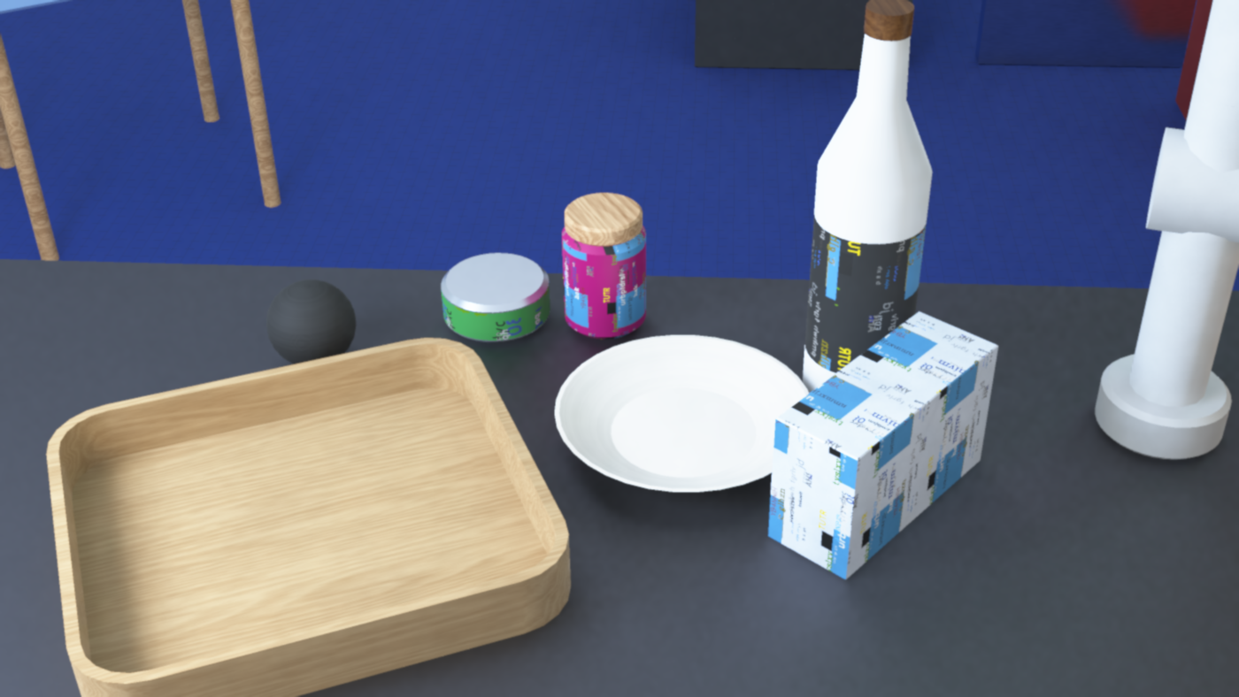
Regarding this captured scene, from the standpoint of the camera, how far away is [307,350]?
1.122 m

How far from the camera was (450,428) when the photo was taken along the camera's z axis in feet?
3.572

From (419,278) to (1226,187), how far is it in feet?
2.071

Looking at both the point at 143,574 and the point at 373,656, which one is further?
the point at 143,574

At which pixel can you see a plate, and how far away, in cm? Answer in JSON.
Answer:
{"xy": [677, 412], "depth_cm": 109.9}

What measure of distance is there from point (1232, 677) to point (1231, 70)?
1.188 feet

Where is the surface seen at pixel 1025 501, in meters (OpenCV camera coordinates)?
(0.273, 0.103, 1.021)

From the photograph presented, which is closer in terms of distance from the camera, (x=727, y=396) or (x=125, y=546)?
(x=125, y=546)

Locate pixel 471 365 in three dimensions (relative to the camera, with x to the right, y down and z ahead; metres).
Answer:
(-0.106, 0.012, 1.087)

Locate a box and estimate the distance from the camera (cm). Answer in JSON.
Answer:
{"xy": [880, 442], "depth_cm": 91.8}

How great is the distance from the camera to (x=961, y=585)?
3.136ft

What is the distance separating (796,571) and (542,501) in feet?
0.550

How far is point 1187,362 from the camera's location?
1026 mm

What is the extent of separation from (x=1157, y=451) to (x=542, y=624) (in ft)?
1.465

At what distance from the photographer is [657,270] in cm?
245.6

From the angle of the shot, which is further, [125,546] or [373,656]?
[125,546]

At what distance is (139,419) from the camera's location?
1.057m

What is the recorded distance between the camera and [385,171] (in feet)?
9.006

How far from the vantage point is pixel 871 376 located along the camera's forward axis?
3.191 feet
